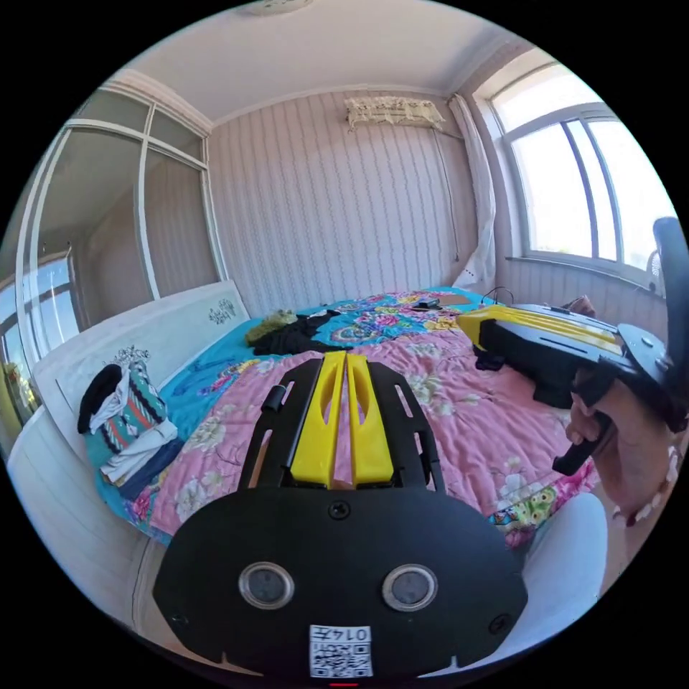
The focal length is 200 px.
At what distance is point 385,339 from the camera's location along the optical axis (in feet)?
3.47

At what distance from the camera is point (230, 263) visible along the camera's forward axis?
1914mm

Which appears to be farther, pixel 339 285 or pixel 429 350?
pixel 339 285

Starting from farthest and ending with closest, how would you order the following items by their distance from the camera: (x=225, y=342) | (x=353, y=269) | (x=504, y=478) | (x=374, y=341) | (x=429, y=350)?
(x=353, y=269), (x=225, y=342), (x=374, y=341), (x=429, y=350), (x=504, y=478)

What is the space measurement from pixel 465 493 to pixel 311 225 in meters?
2.25

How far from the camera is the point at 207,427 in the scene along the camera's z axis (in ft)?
1.99

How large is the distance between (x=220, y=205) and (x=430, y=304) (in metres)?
2.39

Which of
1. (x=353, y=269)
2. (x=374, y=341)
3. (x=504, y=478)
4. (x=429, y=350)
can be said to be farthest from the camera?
(x=353, y=269)

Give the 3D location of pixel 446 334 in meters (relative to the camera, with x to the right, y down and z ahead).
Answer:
(0.524, -0.085, 0.981)

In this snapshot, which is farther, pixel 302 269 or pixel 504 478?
pixel 302 269

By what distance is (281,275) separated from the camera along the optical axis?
2016 millimetres

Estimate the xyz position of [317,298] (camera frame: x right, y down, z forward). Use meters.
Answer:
(-0.315, -0.571, 2.133)

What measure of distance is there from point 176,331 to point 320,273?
1455 millimetres

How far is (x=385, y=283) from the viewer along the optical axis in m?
2.07

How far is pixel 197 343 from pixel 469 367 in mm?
1721

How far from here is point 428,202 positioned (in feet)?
5.57

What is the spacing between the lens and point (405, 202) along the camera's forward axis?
1.71 meters

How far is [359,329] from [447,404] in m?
0.81

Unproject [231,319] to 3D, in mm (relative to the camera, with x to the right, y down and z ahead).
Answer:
(-1152, -312, 1816)

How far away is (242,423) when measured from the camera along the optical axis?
24.14 inches

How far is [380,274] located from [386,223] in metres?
0.55

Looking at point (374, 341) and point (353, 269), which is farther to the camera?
point (353, 269)

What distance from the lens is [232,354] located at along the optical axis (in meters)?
1.28
